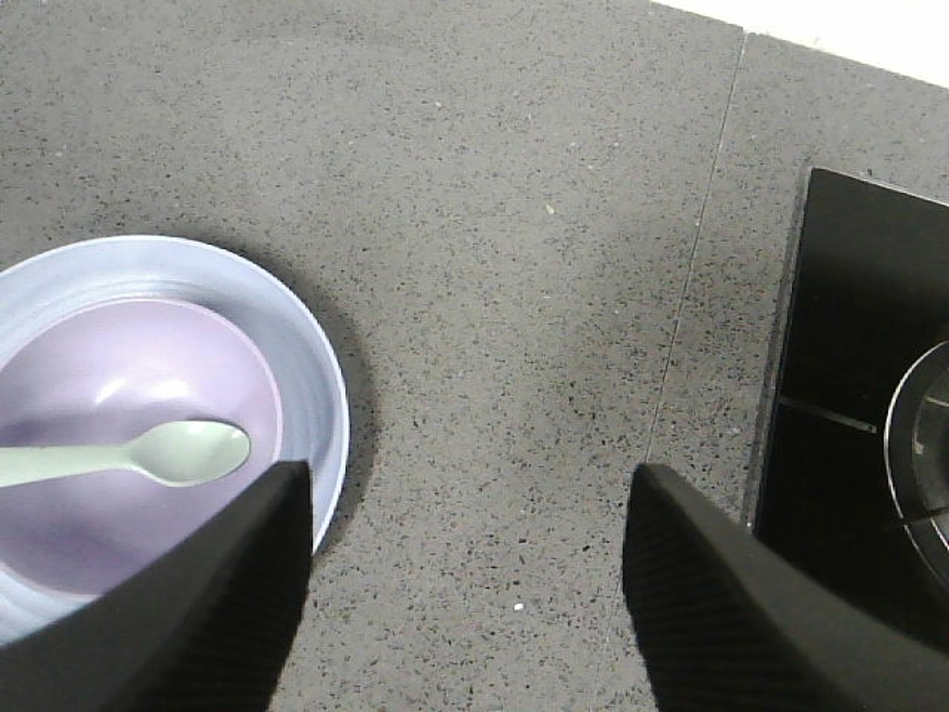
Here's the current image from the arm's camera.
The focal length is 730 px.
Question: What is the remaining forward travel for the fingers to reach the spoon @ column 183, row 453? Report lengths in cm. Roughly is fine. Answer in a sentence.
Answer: The approach depth from the fingertips to the spoon @ column 183, row 453 is about 21 cm.

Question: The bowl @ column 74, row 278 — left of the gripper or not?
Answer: yes

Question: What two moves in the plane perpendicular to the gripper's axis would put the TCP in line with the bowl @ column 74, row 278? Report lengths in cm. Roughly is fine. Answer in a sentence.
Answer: The alignment correction needed for the bowl @ column 74, row 278 in the gripper's own frame is 21 cm to the left and 4 cm down.

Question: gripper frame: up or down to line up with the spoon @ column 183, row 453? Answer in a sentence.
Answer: For pointing at the spoon @ column 183, row 453, the required vertical shift in the gripper's frame is down.

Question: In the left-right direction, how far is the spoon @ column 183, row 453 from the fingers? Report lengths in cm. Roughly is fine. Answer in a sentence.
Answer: Compared with the fingertips, the spoon @ column 183, row 453 sits off to the side by 14 cm to the left.

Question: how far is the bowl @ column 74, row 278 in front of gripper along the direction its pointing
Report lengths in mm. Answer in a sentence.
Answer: Counting only the direction the gripper points, the bowl @ column 74, row 278 is ahead of the jaw tips by 279 mm.

